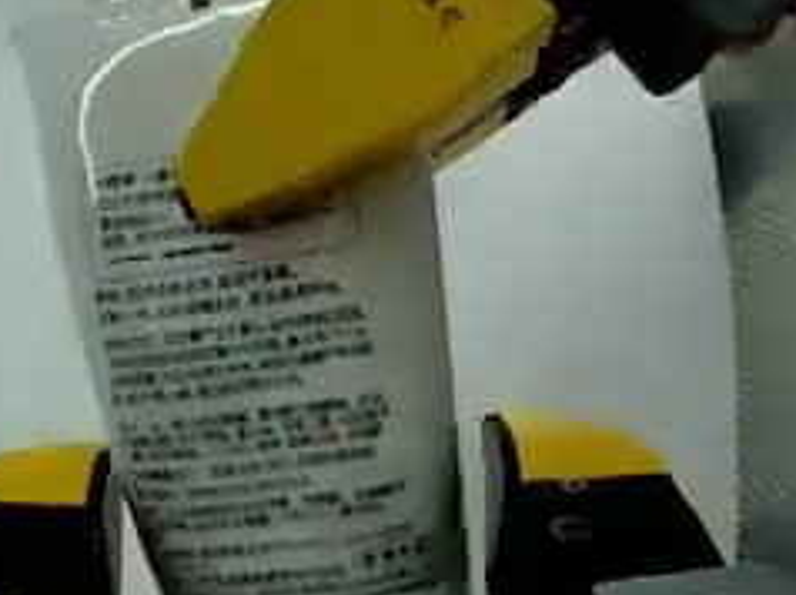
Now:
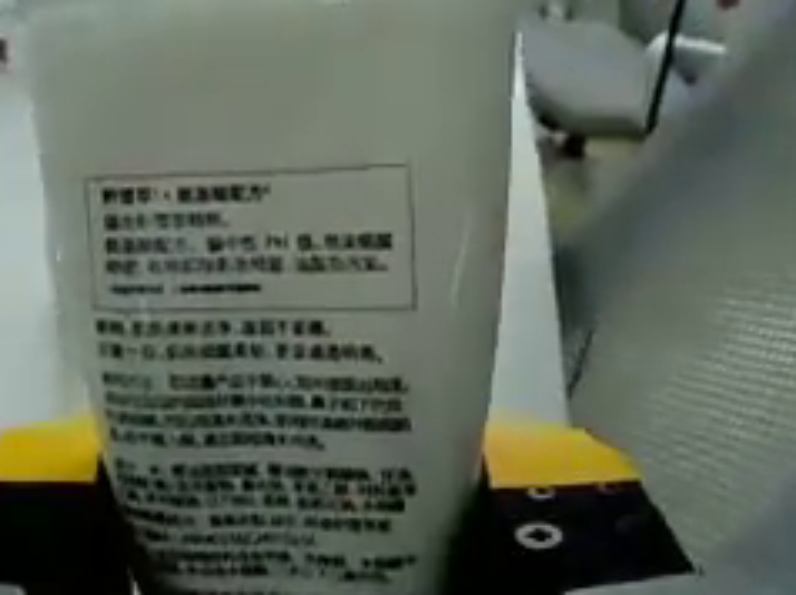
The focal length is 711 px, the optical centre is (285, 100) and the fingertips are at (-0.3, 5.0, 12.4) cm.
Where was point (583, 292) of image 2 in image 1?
[744, 150]
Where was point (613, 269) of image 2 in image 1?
[773, 124]
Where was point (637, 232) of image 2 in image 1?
out of view
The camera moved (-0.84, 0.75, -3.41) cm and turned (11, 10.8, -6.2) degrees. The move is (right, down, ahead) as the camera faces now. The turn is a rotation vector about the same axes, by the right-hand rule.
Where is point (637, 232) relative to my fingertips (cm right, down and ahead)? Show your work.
Same point in image 1: out of view, so can't triangulate
Depth by eye ~ 27.2 cm
Right of the camera ~ 14.9 cm
Down from the camera ~ 5.6 cm
From the fingertips = (right, down, depth) - fingertips = (14.9, 5.6, 27.2) - (-0.3, 5.0, 12.4) = (15.2, 0.6, 14.8) cm
Between the fingers? no
